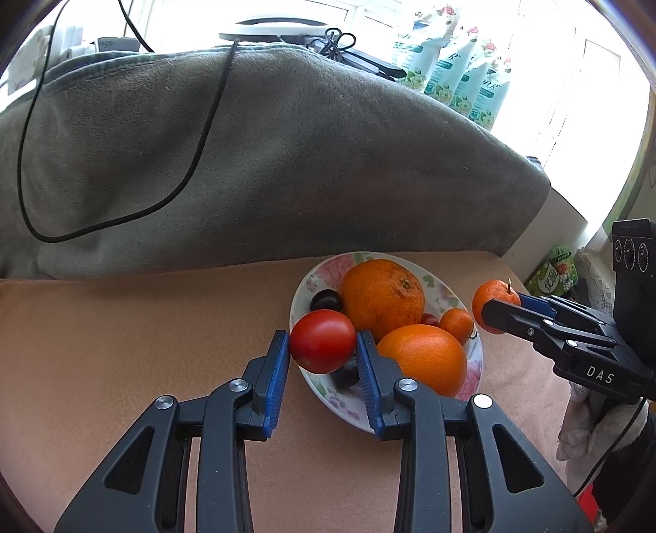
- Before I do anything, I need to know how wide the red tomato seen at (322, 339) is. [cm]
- Approx. 3.2 cm.
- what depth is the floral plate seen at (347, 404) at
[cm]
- Approx. 14.9 cm.
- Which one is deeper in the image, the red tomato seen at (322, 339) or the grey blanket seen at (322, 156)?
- The grey blanket.
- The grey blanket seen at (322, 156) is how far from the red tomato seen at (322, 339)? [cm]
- Approx. 12.1 cm.
